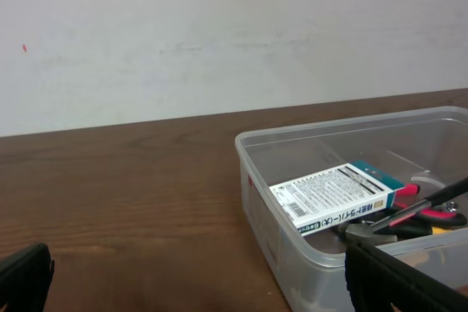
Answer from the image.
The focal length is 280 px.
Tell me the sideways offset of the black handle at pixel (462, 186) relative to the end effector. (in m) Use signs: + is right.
0.280

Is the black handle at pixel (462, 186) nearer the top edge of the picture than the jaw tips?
yes

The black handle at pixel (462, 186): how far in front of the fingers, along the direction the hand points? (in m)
0.190

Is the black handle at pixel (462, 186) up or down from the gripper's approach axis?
down

